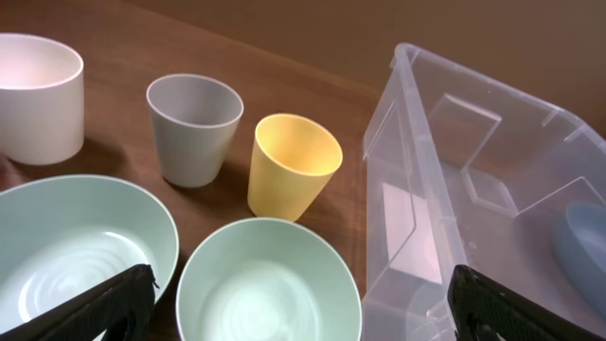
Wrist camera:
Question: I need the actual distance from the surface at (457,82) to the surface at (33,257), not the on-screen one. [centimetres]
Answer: 47.0

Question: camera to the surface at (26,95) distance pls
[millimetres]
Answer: 204

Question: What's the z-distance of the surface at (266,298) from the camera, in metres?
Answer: 0.237

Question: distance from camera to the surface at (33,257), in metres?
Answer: 0.204

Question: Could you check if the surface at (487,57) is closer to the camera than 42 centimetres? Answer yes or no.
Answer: No

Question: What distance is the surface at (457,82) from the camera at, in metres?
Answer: 0.407

